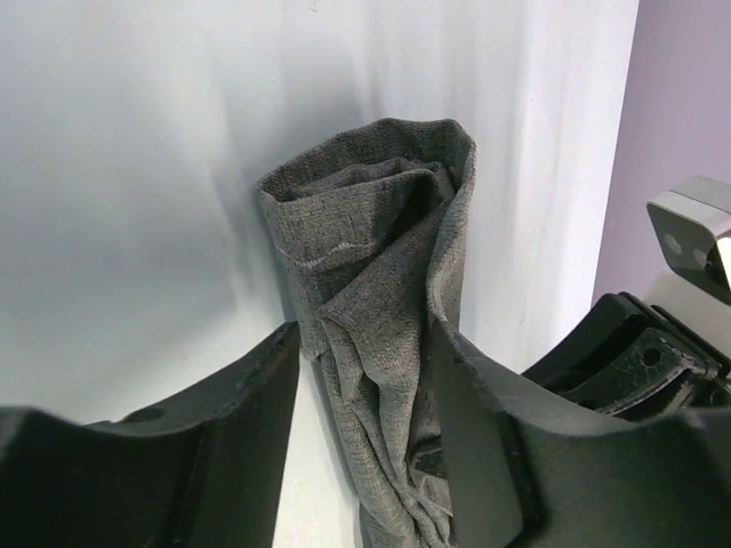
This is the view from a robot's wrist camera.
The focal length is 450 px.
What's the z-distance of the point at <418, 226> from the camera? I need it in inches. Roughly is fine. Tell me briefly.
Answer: Approximately 6 inches.
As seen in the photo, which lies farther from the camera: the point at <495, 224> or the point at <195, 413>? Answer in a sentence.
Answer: The farther one is the point at <495, 224>.
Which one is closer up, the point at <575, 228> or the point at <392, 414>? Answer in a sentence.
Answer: The point at <392, 414> is in front.
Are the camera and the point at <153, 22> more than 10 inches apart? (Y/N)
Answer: N
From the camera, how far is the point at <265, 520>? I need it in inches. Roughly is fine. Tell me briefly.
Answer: Maybe 4 inches.
